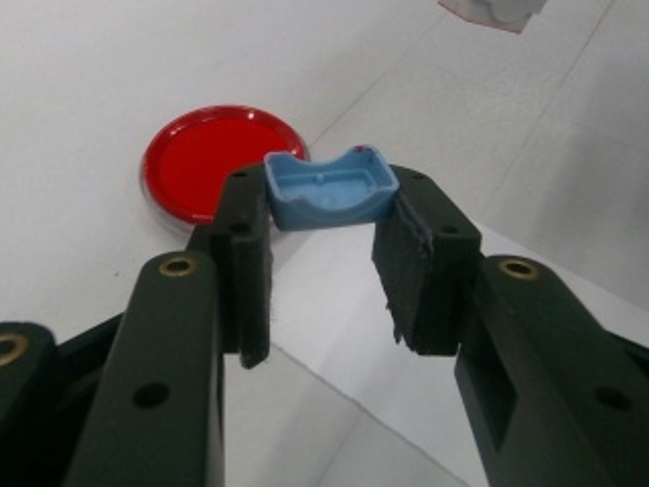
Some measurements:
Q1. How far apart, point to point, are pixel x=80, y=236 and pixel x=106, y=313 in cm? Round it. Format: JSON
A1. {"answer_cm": 4}

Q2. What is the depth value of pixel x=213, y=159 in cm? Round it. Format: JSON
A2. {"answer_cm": 21}

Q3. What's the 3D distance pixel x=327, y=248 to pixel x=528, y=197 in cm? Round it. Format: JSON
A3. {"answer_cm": 11}

